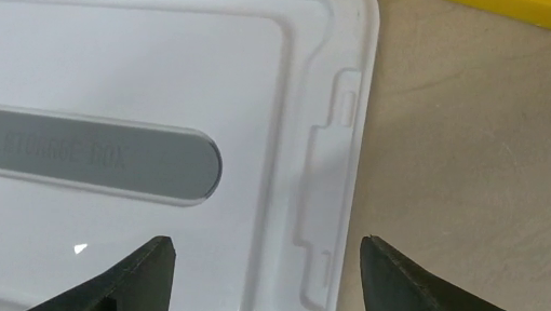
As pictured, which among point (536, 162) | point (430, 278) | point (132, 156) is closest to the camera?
point (430, 278)

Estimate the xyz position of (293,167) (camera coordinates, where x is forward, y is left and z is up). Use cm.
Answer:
(21.6, -0.8, -0.6)

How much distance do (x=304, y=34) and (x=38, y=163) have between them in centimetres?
15.1

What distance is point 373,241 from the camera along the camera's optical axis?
13.7 cm

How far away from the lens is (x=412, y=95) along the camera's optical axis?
0.222 m

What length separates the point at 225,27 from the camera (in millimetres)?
231

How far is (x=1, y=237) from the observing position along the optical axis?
245mm

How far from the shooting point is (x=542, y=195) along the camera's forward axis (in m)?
0.205

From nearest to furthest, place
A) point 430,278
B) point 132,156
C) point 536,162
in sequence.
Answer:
1. point 430,278
2. point 536,162
3. point 132,156

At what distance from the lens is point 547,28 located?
212 millimetres

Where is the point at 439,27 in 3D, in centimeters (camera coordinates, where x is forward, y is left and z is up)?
(22.4, -7.6, 5.9)

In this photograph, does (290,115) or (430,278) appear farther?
(290,115)

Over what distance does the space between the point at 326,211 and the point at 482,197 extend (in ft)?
0.230

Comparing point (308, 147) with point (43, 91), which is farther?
point (43, 91)

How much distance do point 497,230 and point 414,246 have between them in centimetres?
3.7

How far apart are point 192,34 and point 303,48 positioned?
5.5cm

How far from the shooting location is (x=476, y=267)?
20.7 centimetres

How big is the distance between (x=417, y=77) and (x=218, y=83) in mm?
93

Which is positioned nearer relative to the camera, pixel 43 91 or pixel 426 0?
pixel 426 0

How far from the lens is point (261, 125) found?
22.1 centimetres

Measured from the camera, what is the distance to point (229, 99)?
0.225 meters

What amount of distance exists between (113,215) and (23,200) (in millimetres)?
54

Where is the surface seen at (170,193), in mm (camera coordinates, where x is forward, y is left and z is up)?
(226, 51, -19)
